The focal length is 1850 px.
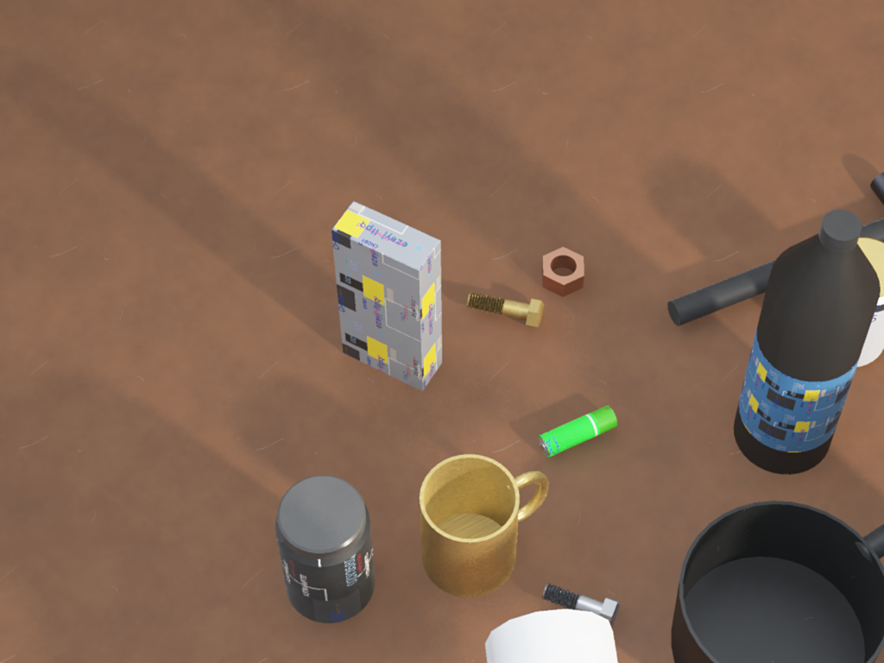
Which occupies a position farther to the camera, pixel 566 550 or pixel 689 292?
pixel 689 292

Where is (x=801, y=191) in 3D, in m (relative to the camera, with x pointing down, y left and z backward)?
(-0.138, -0.355, -1.820)

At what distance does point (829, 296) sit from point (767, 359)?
0.106 metres

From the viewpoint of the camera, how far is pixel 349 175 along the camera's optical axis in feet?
6.020

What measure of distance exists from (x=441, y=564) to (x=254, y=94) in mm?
593

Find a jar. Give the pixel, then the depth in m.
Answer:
(325,549), 1.459 m

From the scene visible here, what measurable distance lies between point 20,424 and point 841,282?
746 mm

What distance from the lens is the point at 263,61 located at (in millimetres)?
1919

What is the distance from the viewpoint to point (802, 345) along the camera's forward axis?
4.843 ft

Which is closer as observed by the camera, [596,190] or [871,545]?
[871,545]

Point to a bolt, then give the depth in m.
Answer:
(508, 307), 1.722 m

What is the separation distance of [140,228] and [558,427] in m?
0.465

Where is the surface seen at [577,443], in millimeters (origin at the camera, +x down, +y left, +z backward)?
(100, -122, -1652)

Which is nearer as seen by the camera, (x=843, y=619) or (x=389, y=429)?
(x=843, y=619)

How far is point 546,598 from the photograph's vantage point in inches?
61.58

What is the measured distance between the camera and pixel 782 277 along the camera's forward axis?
4.794ft

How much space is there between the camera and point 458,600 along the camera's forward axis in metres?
1.578

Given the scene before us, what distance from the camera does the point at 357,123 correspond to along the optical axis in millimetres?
1872

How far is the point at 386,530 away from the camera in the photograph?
1.616 m
